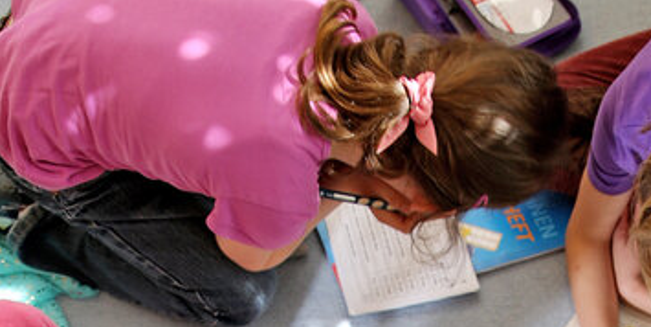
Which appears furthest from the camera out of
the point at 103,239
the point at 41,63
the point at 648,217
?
the point at 103,239

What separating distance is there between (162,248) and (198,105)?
1.16 feet

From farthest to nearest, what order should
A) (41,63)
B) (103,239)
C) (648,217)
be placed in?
(103,239)
(41,63)
(648,217)

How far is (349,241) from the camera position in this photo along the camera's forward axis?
4.42ft

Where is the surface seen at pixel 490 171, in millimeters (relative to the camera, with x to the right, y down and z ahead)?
(165, 8, 932)

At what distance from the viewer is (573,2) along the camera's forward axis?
154cm

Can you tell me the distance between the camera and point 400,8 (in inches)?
62.9

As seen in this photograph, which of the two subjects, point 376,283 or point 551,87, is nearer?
point 551,87

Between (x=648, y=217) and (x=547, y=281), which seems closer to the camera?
(x=648, y=217)

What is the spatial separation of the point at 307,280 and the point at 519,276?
0.30 meters

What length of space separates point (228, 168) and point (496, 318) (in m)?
0.49

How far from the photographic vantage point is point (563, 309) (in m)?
1.26

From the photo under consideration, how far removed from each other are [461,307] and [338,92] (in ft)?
1.61

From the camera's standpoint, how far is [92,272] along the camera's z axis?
1354 mm

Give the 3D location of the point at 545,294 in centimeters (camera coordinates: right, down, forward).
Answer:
(30, 18, 128)

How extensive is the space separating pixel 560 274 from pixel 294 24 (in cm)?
55

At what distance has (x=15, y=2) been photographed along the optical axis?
1146 millimetres

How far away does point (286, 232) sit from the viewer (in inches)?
41.0

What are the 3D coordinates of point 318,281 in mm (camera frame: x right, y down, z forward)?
(-10, 169, 1353)

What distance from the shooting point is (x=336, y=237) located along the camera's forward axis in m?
1.35

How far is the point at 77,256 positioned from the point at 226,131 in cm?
48

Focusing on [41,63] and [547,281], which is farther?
[547,281]

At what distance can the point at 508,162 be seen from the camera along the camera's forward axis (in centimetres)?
93
